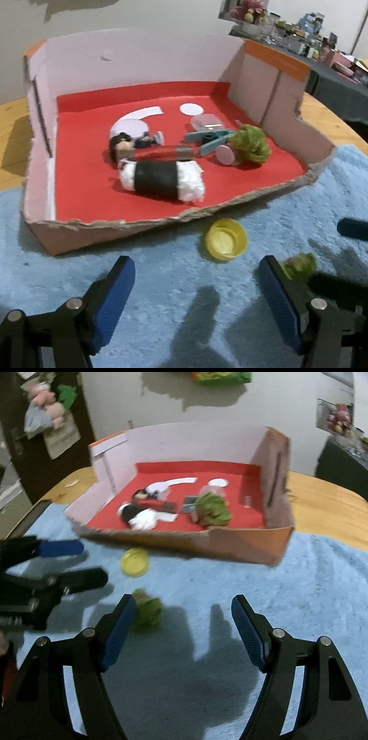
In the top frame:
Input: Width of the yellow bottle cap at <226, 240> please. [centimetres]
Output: 3.4 cm
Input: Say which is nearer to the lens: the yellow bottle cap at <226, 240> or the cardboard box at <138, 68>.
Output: The yellow bottle cap
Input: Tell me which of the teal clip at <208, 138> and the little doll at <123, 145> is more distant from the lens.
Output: The teal clip
